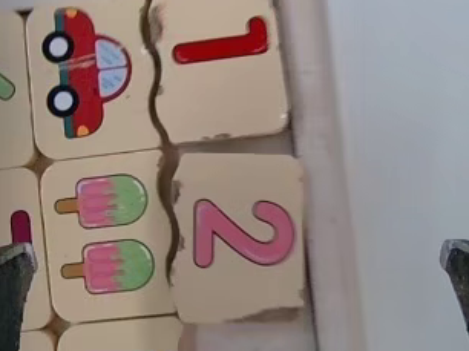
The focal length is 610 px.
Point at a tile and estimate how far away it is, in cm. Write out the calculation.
Position in the image: (236, 268)
Endpoints: (237, 155), (237, 319)
Size in the image = 319 - 155 = 164 px
True size ~ 3.5 cm
Depth = focal length * true size / size in the image = 610 * 3.5 / 164 = 13.0 cm
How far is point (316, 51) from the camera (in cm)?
13.3
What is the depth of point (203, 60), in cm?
13.2
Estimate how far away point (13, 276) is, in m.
0.094
